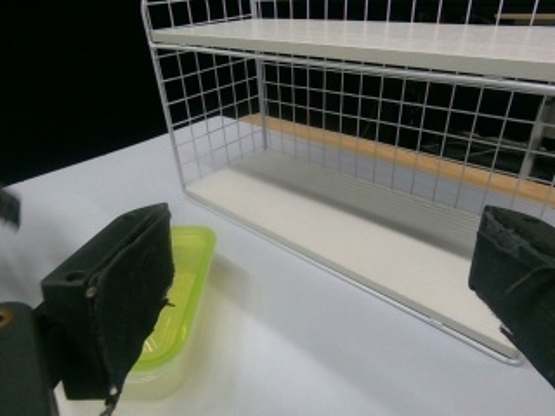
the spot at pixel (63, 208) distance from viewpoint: 49.0 cm.
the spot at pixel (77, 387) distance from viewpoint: 7.0 cm.
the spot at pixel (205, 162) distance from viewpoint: 57.1 cm.
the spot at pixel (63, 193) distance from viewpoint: 52.8 cm.
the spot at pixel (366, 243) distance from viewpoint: 36.5 cm.
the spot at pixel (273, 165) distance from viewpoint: 52.9 cm.
